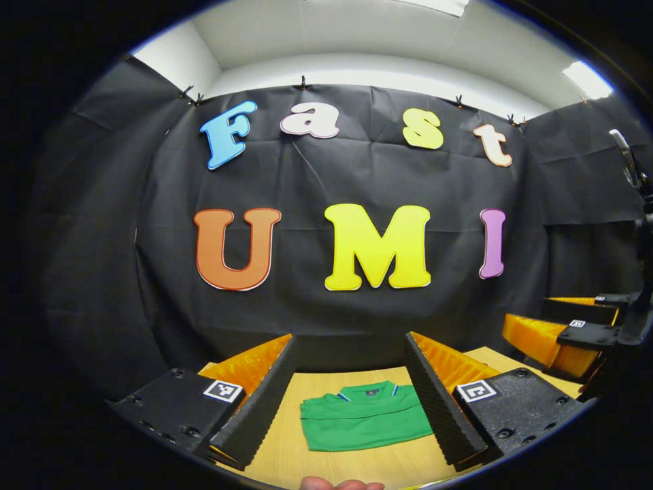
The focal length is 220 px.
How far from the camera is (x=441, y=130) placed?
72.9 centimetres

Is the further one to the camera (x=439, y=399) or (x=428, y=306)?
(x=428, y=306)

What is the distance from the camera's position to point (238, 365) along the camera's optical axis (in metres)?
0.092

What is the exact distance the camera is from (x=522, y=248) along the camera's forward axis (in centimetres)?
60.1

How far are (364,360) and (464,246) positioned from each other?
54.4cm

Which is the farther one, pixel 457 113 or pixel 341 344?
pixel 457 113

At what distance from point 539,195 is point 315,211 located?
97.0 cm

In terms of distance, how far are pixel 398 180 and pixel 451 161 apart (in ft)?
0.917

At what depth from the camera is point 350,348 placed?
597 mm

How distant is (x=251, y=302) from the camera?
0.609m

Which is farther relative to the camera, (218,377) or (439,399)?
(218,377)

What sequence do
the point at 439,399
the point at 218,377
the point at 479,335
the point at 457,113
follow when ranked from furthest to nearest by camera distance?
the point at 457,113 → the point at 479,335 → the point at 218,377 → the point at 439,399

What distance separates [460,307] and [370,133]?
787 millimetres

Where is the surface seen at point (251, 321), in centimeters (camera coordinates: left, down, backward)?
(23.6, 26.0, -60.0)

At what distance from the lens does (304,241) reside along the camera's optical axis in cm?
64.0

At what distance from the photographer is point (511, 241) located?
61.4cm

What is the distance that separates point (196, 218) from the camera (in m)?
0.636

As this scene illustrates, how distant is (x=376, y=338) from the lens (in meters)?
0.599

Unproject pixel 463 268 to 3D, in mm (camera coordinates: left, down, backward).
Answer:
(-451, 89, -615)

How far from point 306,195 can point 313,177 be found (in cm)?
7.5

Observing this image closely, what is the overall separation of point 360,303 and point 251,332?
0.354 m

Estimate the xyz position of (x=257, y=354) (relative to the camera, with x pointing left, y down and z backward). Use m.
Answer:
(0.043, 0.072, -0.108)

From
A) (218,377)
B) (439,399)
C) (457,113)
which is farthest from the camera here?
(457,113)
